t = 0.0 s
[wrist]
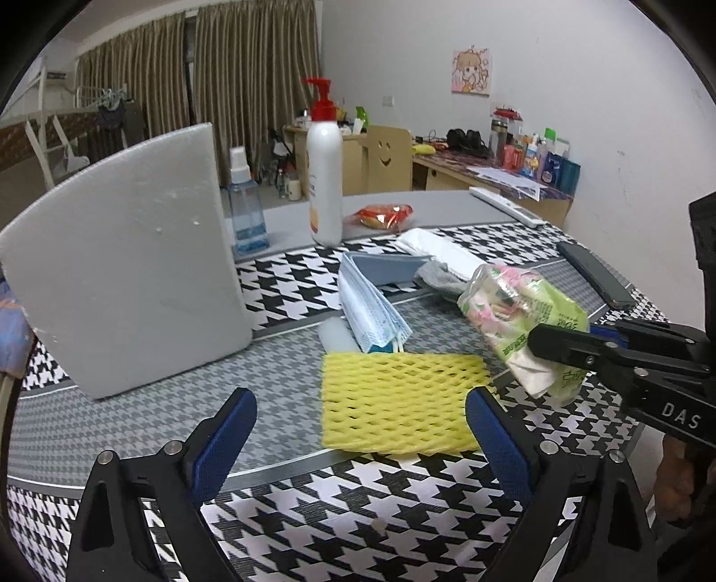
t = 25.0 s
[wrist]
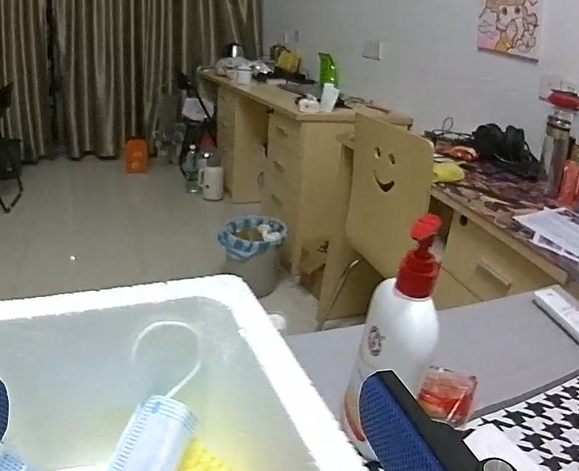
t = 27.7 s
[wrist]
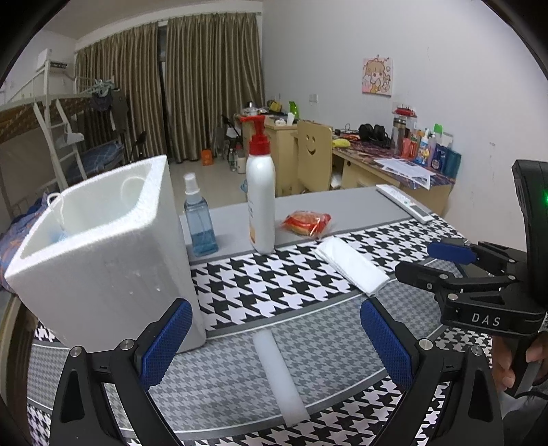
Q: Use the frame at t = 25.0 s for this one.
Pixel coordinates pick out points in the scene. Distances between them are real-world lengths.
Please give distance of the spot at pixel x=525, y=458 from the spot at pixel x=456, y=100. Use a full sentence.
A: The spot at pixel x=456, y=100 lies at a distance from the spot at pixel x=525, y=458 of about 160.1 cm.
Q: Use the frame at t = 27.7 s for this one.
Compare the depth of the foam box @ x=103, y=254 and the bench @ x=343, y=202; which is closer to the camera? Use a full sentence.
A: Of the foam box @ x=103, y=254 and the bench @ x=343, y=202, the shallower in depth is the foam box.
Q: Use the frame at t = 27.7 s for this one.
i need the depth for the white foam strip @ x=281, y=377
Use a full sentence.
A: From the lens, the white foam strip @ x=281, y=377 is about 17.5 cm away.
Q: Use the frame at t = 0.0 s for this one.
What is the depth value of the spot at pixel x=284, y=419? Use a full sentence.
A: From the lens, the spot at pixel x=284, y=419 is about 15.9 cm away.
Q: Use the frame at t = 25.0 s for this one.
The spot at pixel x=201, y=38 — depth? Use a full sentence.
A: From the lens, the spot at pixel x=201, y=38 is about 339.4 cm away.
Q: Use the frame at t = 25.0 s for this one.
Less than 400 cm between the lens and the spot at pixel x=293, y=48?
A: Yes.
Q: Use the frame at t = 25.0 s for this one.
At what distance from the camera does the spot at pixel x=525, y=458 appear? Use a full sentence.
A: From the lens, the spot at pixel x=525, y=458 is about 32.6 cm away.
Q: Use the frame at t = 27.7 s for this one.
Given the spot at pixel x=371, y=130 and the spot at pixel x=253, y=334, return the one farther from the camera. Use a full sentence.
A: Between the spot at pixel x=371, y=130 and the spot at pixel x=253, y=334, the more distant from the lens is the spot at pixel x=371, y=130.
